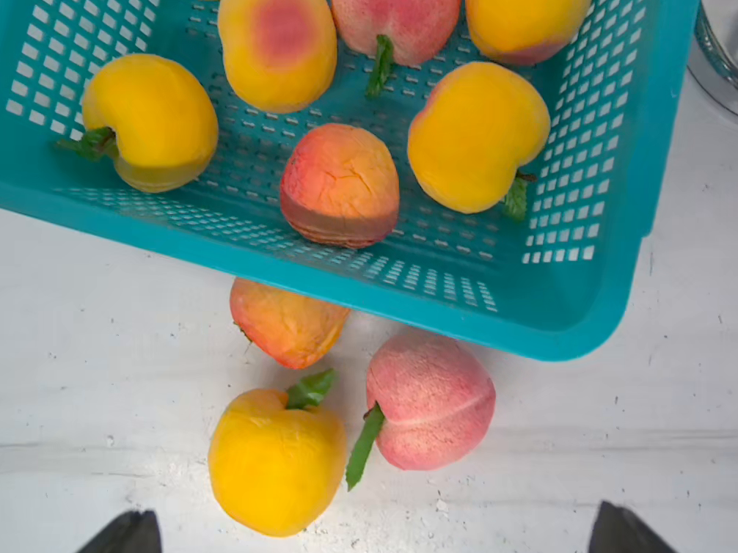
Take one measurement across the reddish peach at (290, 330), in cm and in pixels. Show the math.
Actual span ≈ 6.3 cm
Edge pixels: (231, 313), (335, 343)
Span in the image = √((335 − 231)² + (343 − 313)²) = 108 px
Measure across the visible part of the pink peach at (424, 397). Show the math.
Actual span ≈ 6.5 cm
Edge pixels: (379, 406), (493, 385)
Span in the image = √((493 − 379)² + (406 − 385)²) = 116 px
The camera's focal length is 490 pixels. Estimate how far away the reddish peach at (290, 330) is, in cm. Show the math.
Distance from the camera = focal length × actual span / span in the image = 490 × 6.3 / 108 = 28.6 cm
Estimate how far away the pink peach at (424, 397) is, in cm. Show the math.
Distance from the camera = focal length × actual span / span in the image = 490 × 6.5 / 116 = 27.5 cm
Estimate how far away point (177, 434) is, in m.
0.339
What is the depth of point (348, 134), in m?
0.282
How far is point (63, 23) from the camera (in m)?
0.298
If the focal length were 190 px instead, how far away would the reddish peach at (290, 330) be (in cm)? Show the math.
Distance from the camera = focal length × actual span / span in the image = 190 × 6.3 / 108 = 11.1 cm
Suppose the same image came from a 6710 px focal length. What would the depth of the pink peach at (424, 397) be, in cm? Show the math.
Distance from the camera = focal length × actual span / span in the image = 6710 × 6.5 / 116 = 376.0 cm
